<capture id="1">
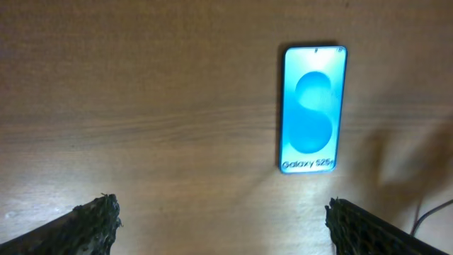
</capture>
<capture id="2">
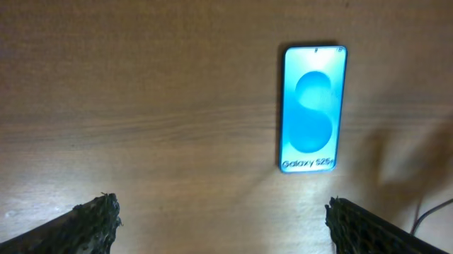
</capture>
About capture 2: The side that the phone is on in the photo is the right.
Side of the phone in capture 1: right.
